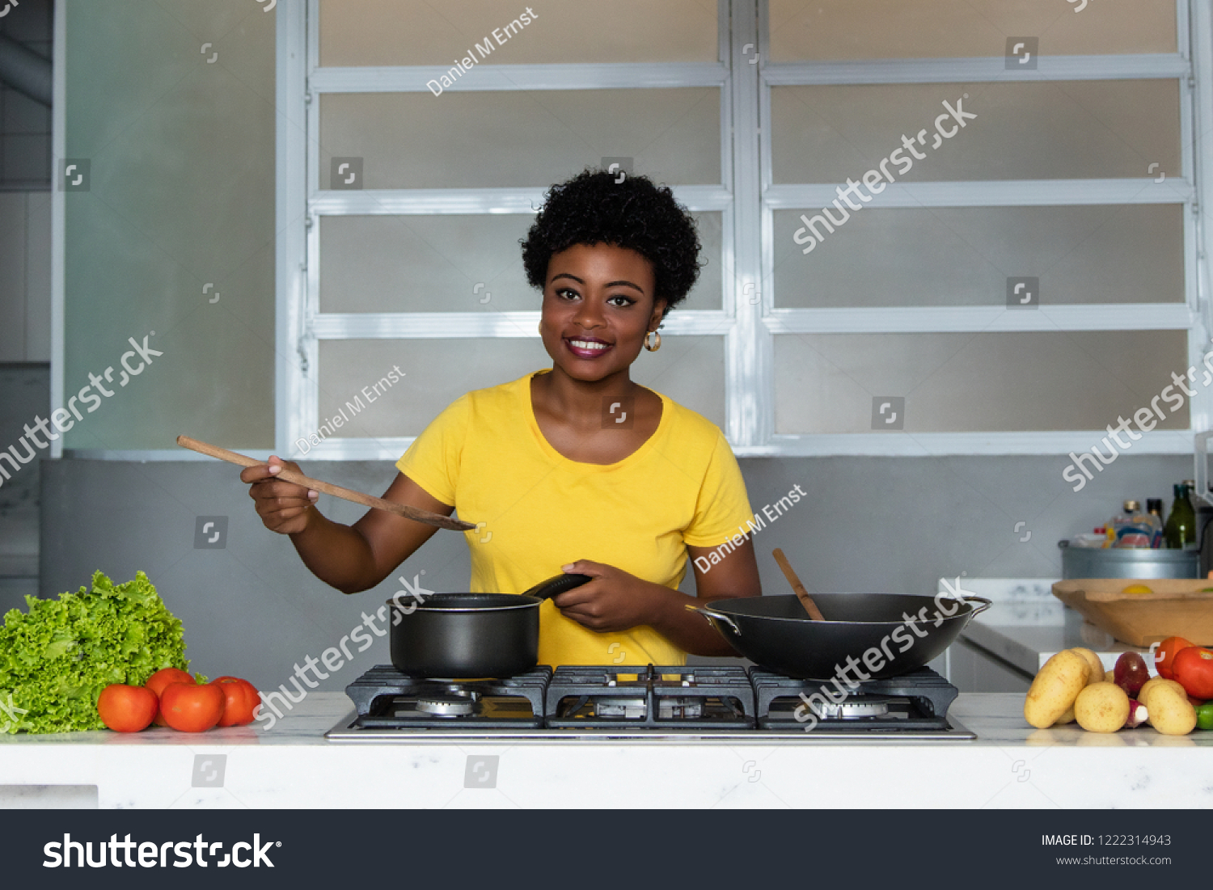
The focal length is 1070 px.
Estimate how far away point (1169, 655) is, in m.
1.255
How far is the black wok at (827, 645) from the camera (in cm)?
113.2
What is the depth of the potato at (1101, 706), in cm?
114.9
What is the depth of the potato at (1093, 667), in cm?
120.9
